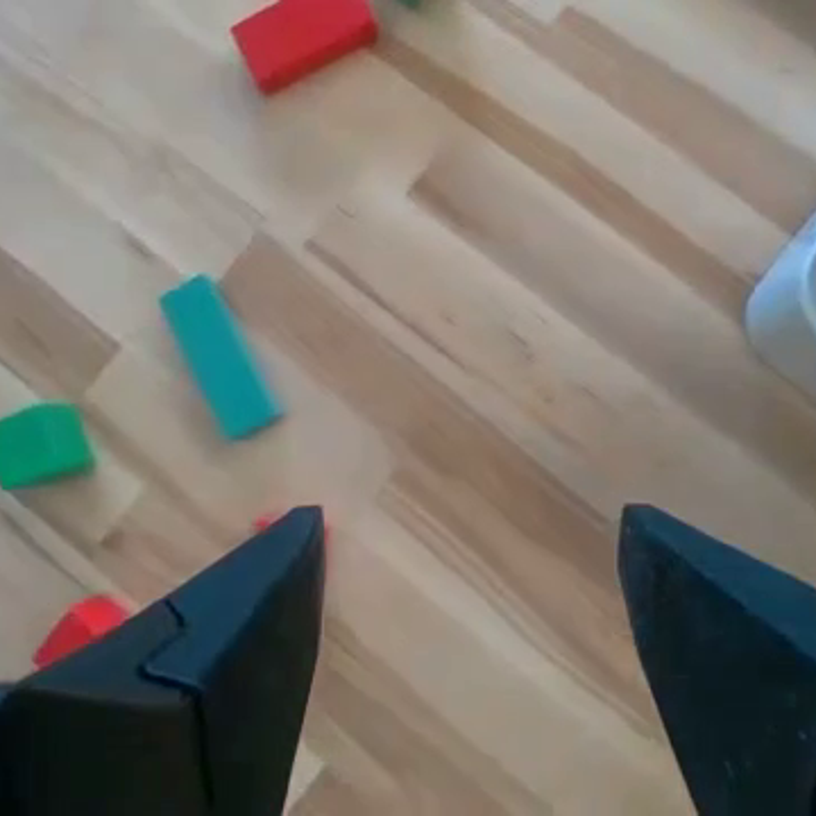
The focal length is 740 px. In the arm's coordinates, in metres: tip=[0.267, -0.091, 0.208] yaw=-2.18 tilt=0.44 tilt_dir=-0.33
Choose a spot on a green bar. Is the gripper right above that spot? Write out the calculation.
Green bar: pixel (221, 354)
Spot straight below the gripper: (498, 482)
Offset right in the picture ≈ -0.123 m
Offset up in the picture ≈ 0.057 m
Picture right, in the arm's axes = (cos(yaw), sin(yaw)) = (cos(-2.18), sin(-2.18)) = (-0.572, -0.820)
Picture up, in the arm's axes = (-sin(yaw), cos(yaw)) = (0.820, -0.572)
Move = offset right × picture right + offset up × picture up = -0.123 × (-0.572, -0.820) + 0.057 × (0.820, -0.572) = (0.117, 0.068) m
Target = tip + move = (0.267, -0.091) + (0.117, 0.068) = (0.384, -0.023) m
Length of the move = √(0.117² + 0.068²) = 0.135 m
Lined up (within 0.02 m)? 0.135 ≥ 0.02, so no
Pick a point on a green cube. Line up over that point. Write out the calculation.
Green cube: pixel (35, 445)
Spot straight below the gripper: (498, 482)
Offset right in the picture ≈ -0.199 m
Offset up in the picture ≈ 0.017 m
Picture right, in the arm's axes = (cos(yaw), sin(yaw)) = (cos(-2.18), sin(-2.18)) = (-0.572, -0.820)
Picture up, in the arm's axes = (-sin(yaw), cos(yaw)) = (0.820, -0.572)
Move = offset right × picture right + offset up × picture up = -0.199 × (-0.572, -0.820) + 0.017 × (0.820, -0.572) = (0.128, 0.153) m
Target = tip + move = (0.267, -0.091) + (0.128, 0.153) = (0.395, 0.062) m
Length of the move = √(0.128² + 0.153²) = 0.199 m
Lined up before moving (within 0.02 m)? 0.199 ≥ 0.02, so no
